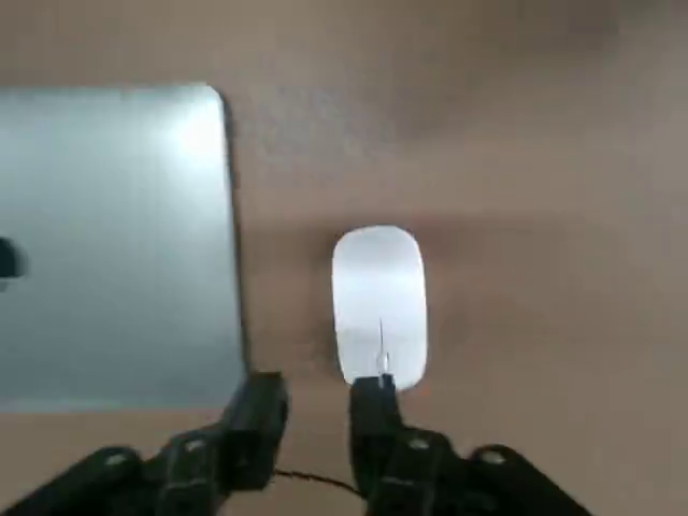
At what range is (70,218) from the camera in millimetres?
260

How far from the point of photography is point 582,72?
24.8cm

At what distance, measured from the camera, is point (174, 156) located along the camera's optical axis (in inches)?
9.95

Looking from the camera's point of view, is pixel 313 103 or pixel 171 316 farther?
pixel 171 316

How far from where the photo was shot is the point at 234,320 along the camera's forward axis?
273 mm

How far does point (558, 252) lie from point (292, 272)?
0.568 feet

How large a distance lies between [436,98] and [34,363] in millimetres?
317

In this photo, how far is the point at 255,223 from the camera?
26.6cm

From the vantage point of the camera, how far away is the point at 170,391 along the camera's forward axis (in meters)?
0.284

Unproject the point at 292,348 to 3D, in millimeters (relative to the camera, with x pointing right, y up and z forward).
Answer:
(-37, -59, 282)

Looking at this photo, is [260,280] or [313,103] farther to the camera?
[260,280]

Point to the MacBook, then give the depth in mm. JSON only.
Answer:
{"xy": [118, 246], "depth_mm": 264}

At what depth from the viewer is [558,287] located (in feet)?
0.897

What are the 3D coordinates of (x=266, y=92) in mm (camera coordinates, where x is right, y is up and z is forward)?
(-49, 103, 251)

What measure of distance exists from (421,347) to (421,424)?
2.54 inches

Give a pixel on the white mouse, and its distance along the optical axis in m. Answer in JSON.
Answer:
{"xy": [377, 300], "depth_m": 0.260}

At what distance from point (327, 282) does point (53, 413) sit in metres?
0.216

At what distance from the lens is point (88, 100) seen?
24.7cm
